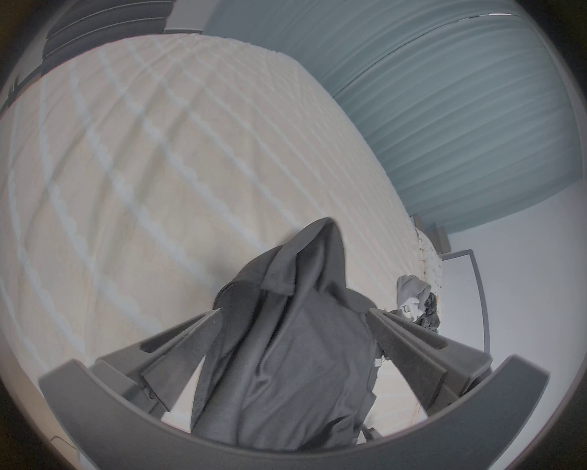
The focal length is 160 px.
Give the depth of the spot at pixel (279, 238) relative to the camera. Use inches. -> 9.2 in.
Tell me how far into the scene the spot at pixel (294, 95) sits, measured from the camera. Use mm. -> It's roughly 434 mm from the lens.
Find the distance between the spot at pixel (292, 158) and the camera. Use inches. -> That's 12.2 in.
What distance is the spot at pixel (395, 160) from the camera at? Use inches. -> Roughly 43.8 in.
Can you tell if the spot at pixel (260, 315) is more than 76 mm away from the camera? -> Yes
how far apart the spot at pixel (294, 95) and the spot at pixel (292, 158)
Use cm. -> Around 33.9 cm.
